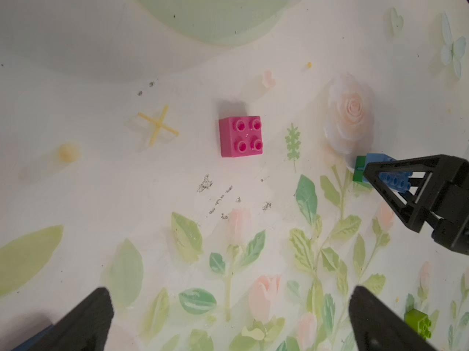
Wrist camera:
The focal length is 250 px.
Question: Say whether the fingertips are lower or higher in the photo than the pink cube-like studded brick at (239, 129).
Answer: lower

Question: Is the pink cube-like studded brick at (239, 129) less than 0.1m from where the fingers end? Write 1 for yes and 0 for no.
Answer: 0

